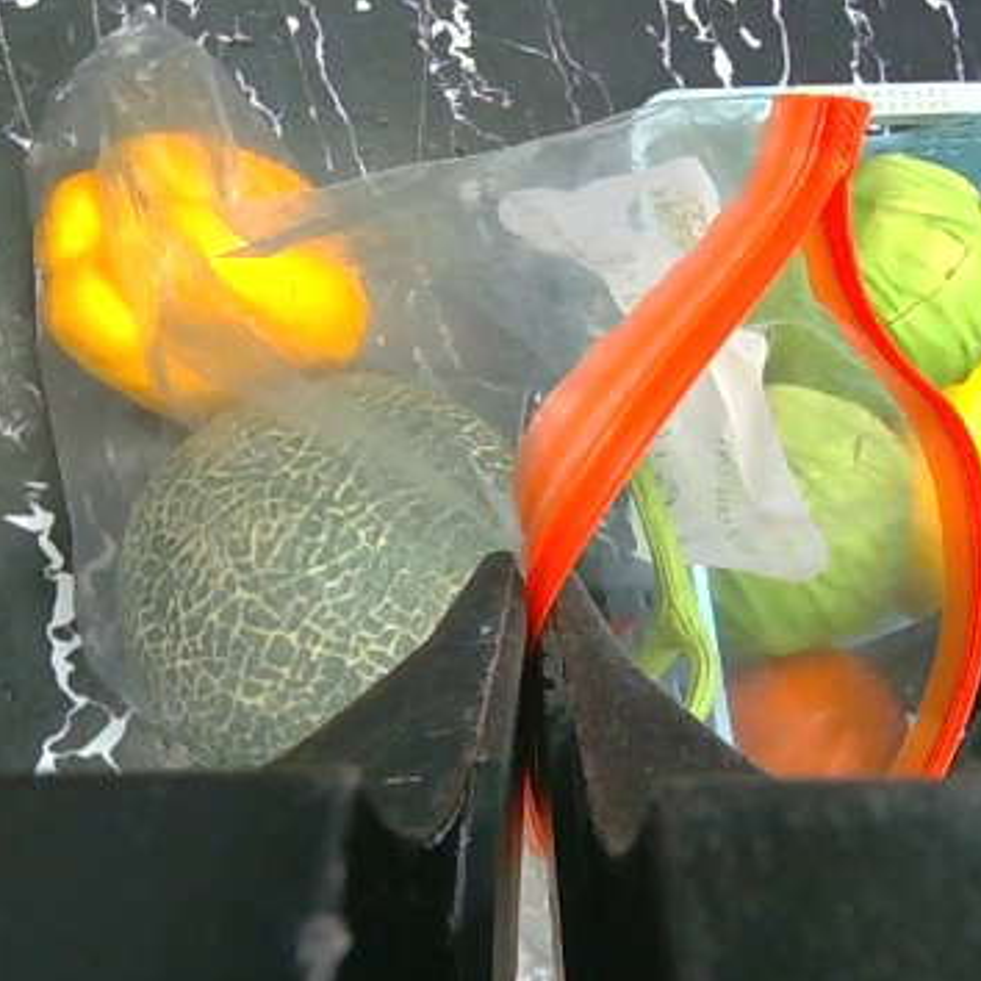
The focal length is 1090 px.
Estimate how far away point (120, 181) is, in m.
0.288
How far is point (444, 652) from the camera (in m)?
0.107
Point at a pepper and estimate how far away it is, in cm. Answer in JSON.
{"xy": [173, 322], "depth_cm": 28.4}
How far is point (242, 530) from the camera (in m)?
0.248
